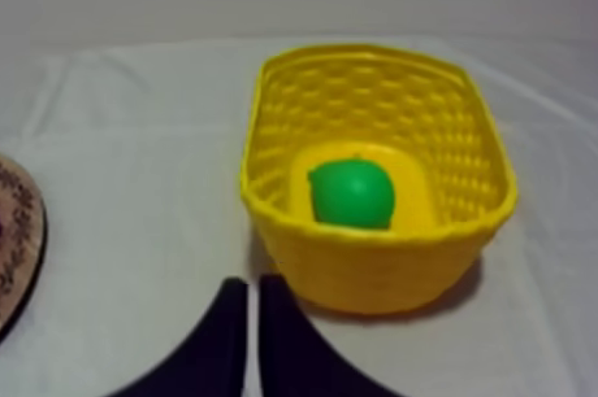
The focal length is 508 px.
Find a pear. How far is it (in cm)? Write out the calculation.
Position in the image: (351, 194)
Opposite edges: (311, 194), (394, 194)
Apparent size = 394 - 311 = 83 px
Actual size: about 6.3 cm
Depth = focal length * actual size / apparent size = 508 * 6.3 / 83 = 38.6 cm
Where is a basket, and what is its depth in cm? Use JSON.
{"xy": [381, 262], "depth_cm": 28.7}
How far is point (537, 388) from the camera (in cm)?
29.5
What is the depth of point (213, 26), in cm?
65.0
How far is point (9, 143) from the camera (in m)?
0.500
